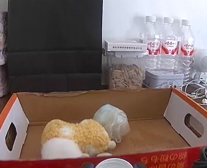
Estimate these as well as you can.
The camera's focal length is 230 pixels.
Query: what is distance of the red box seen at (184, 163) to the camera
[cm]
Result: 25.4 cm.
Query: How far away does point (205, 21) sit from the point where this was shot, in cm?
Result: It's 74.4 cm away.
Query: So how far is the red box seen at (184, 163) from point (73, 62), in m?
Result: Best guess: 0.417 m.
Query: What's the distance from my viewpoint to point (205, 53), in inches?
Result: Approximately 28.1 in.
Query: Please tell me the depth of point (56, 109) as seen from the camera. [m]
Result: I'd estimate 0.442 m.
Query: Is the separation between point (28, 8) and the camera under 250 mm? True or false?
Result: false
